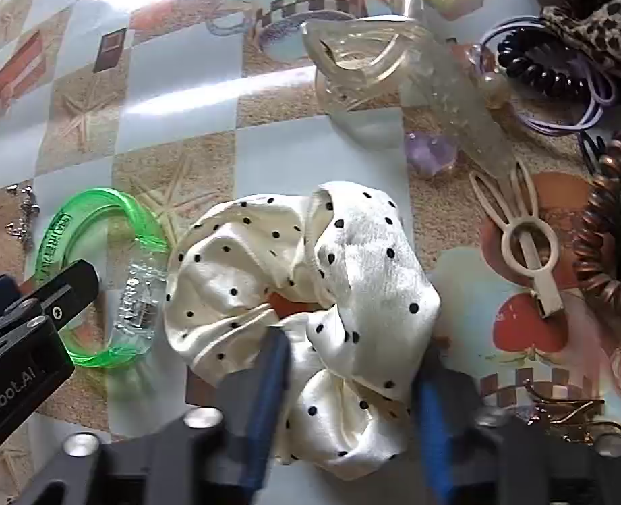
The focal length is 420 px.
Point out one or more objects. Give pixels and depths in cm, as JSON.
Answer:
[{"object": "polka-dot scrunchie", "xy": [303, 274], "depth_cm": 12.1}]

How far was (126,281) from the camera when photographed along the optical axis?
167mm

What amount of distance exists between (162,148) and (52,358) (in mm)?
102

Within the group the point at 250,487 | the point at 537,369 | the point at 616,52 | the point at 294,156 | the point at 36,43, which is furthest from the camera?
the point at 36,43

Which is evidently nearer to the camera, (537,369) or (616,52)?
(616,52)

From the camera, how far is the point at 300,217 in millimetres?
125

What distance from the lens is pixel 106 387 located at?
16.3 cm

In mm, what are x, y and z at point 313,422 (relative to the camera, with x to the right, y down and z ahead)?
(0, 45, 103)

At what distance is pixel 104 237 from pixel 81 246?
16 mm

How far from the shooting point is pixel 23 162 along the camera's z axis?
204 millimetres

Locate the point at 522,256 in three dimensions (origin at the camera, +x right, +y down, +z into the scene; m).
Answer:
(0.070, 0.002, 0.125)

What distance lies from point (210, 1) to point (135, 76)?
0.177 feet

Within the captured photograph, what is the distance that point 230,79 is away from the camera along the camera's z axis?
0.169 meters

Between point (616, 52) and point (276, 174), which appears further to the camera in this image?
point (276, 174)

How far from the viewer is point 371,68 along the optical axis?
0.414 ft

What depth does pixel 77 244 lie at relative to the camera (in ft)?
0.588

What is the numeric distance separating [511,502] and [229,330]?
0.316ft

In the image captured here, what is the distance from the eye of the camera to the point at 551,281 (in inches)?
4.50
